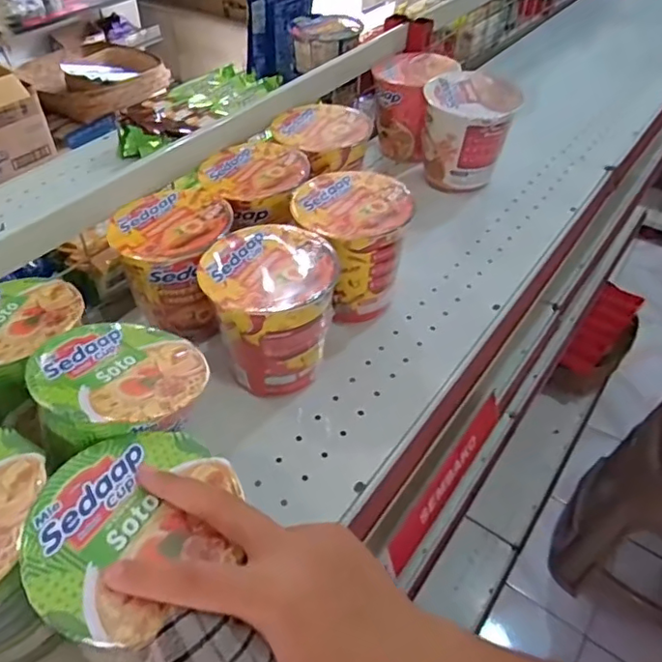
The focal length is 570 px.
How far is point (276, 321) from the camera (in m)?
0.424
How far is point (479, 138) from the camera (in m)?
0.626
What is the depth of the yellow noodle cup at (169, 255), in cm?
52.2
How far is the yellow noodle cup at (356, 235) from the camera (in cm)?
52.8
